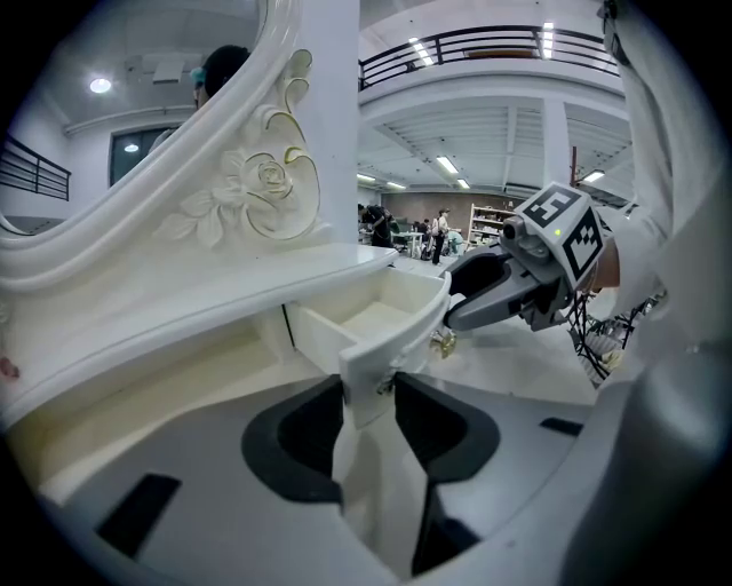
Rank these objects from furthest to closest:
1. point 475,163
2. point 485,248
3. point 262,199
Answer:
point 475,163 > point 485,248 > point 262,199

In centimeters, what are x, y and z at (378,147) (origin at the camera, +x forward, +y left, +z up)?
(289.8, -22.4, 300.8)

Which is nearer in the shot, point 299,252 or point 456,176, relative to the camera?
point 299,252

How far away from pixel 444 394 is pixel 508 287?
132mm

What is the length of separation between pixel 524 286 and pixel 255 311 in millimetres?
220

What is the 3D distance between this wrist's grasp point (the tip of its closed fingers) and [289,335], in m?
0.097

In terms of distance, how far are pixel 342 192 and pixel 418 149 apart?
4.126m

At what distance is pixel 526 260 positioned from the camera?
0.444 ft

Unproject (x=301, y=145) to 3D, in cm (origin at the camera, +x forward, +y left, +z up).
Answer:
(18.8, 9.1, 20.6)

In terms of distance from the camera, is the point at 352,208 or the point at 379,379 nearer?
the point at 379,379

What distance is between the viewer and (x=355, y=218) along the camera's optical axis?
37.2 cm

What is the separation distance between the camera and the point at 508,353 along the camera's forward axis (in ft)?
0.581

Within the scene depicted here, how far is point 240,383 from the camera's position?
13.7 centimetres

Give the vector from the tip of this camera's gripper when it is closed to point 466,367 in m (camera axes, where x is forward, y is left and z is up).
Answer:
(0.055, -0.100, -0.027)

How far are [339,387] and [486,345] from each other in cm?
20.4

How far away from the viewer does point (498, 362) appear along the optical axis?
16.6cm

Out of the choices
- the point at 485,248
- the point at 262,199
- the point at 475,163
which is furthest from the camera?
the point at 475,163

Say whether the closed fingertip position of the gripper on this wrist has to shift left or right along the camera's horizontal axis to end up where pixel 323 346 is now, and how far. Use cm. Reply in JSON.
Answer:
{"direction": "left", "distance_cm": 4.0}

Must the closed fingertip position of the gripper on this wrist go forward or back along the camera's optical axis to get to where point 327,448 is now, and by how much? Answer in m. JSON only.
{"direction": "back", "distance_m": 0.036}

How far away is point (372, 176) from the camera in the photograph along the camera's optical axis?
3.923m

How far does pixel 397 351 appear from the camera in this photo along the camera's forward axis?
96 millimetres

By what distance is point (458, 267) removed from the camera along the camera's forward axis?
19.6 cm

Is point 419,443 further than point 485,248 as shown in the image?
No

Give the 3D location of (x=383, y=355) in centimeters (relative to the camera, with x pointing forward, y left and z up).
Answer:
(9.2, -0.9, -3.4)

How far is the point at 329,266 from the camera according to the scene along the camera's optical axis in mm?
157

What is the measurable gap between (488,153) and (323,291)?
15.258 ft

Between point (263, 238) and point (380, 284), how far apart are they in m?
0.157
